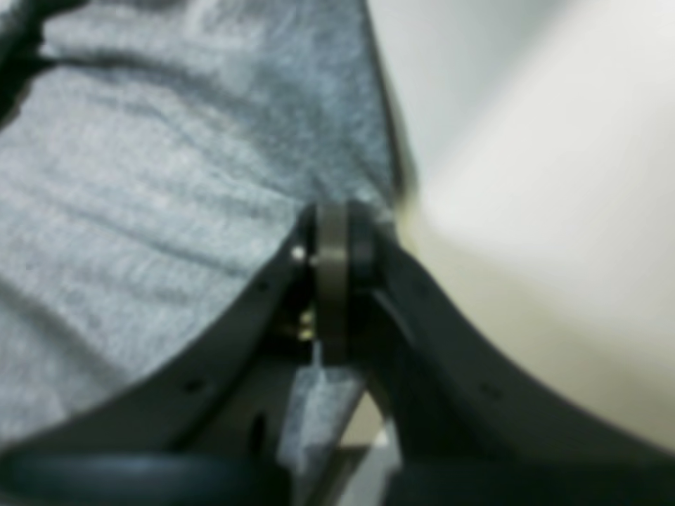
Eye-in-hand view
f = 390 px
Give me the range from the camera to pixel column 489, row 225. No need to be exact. 10 cm
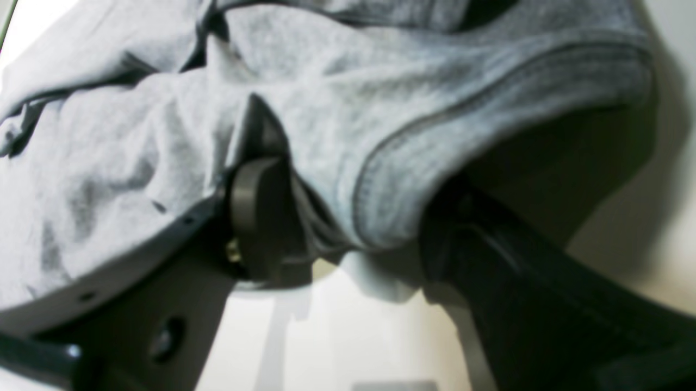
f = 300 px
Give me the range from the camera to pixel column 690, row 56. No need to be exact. 8 cm
